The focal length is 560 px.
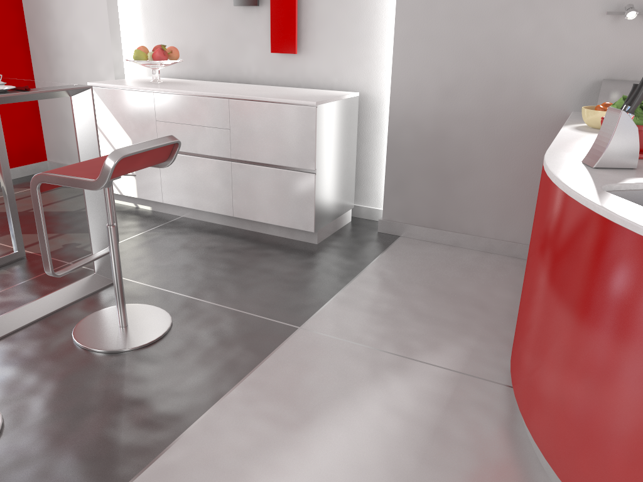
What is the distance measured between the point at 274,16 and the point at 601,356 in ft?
10.4

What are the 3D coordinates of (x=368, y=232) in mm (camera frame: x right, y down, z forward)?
(312, -57, 3718)

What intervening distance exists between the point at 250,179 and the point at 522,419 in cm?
218

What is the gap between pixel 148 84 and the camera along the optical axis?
12.6 feet

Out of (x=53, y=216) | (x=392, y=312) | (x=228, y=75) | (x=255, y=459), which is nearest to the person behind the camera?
(x=255, y=459)

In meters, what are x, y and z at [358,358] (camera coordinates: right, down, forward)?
(0.15, 0.48, 2.30)

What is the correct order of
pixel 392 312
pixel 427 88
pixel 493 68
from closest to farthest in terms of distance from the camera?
pixel 392 312 < pixel 493 68 < pixel 427 88

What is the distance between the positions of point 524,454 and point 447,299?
1.10m

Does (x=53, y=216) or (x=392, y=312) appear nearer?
(x=392, y=312)

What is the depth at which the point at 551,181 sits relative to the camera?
5.48 ft

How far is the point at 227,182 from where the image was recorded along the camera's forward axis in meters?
3.61

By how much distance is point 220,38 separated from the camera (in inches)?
161

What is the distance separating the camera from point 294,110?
3220 millimetres

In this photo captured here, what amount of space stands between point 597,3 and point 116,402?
2871mm

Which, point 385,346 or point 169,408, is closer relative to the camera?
point 169,408

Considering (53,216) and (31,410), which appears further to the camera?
(53,216)

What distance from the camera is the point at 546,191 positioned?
1.71 metres

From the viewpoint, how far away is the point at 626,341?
4.23ft

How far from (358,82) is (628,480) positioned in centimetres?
292

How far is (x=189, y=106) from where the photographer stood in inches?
140

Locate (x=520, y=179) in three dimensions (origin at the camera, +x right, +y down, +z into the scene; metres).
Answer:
(1.15, -0.35, 3.22)

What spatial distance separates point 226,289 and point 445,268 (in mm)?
1241

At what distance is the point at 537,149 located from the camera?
313cm
